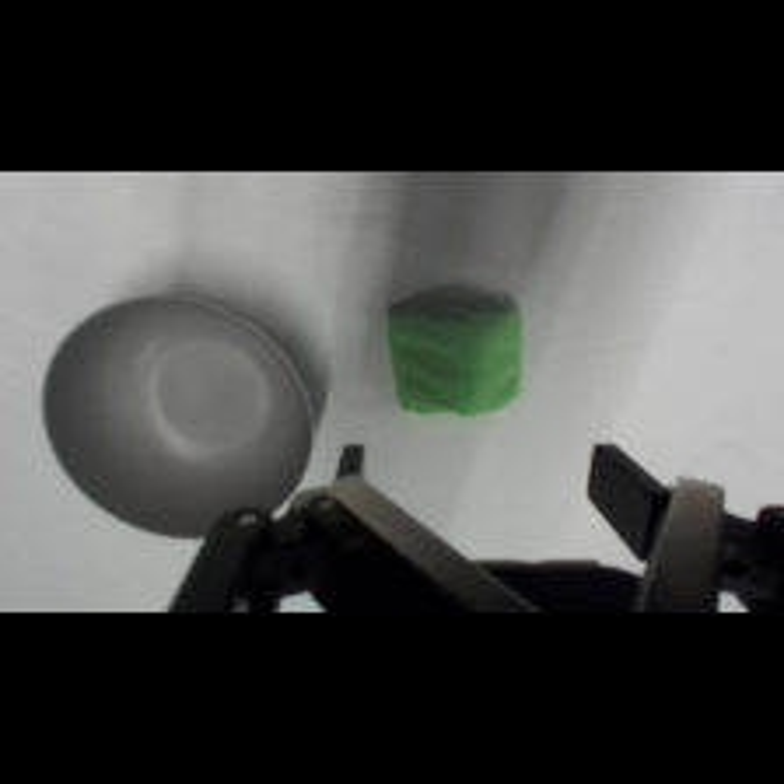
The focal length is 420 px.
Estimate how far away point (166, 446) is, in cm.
34.9
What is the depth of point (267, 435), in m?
0.355
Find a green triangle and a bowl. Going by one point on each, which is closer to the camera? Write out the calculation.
Green triangle: pixel (456, 351), depth ~ 29.5 cm
Bowl: pixel (176, 411), depth ~ 34.4 cm
Depths: 29.5 < 34.4
Closer to the camera: green triangle
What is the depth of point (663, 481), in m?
0.397
